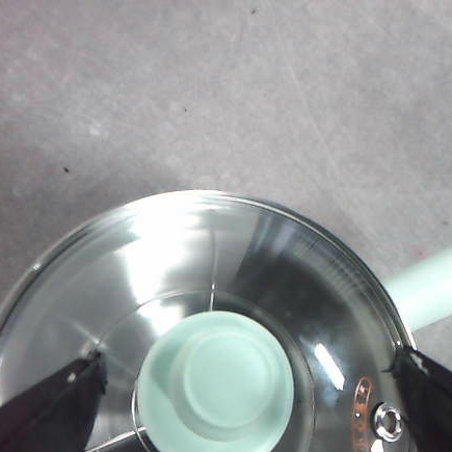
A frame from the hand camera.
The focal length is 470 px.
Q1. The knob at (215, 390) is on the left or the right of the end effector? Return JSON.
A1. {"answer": "left"}

